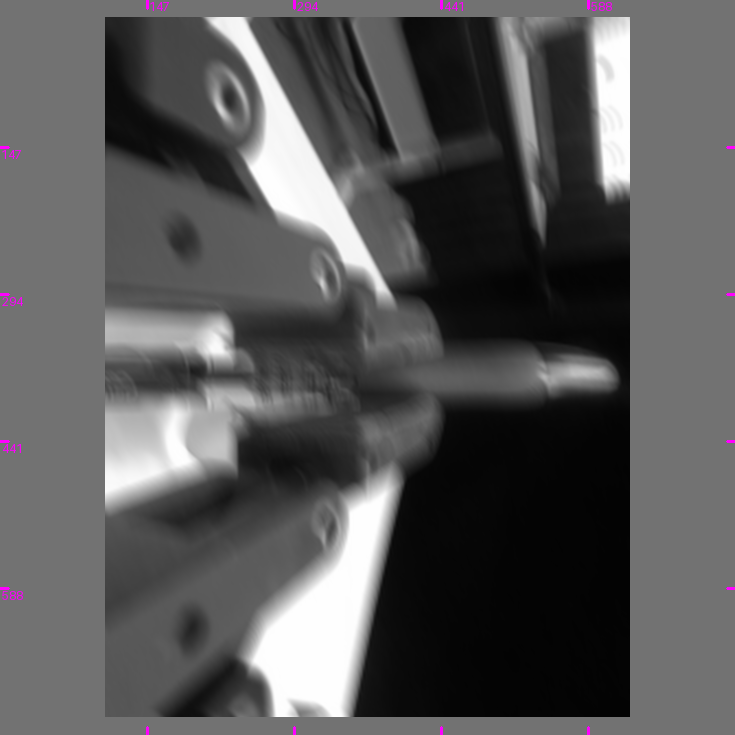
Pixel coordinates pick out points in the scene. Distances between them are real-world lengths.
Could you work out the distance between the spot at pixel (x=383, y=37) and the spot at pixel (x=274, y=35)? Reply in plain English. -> A string stretched from the spot at pixel (x=383, y=37) to the spot at pixel (x=274, y=35) would measure 35 centimeters.
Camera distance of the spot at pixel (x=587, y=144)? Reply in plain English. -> The range from the camera to the spot at pixel (x=587, y=144) is 174 centimeters.
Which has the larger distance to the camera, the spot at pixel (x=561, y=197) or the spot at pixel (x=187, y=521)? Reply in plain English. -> For the spot at pixel (x=561, y=197) versus the spot at pixel (x=187, y=521), the deeper object is the spot at pixel (x=561, y=197).
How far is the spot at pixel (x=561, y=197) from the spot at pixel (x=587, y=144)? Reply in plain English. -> The spot at pixel (x=561, y=197) and the spot at pixel (x=587, y=144) are 28 centimeters apart.
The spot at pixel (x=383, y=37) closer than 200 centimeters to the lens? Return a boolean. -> true
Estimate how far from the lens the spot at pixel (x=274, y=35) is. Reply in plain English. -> Looking through the camera, the spot at pixel (x=274, y=35) is about 147 centimeters away.
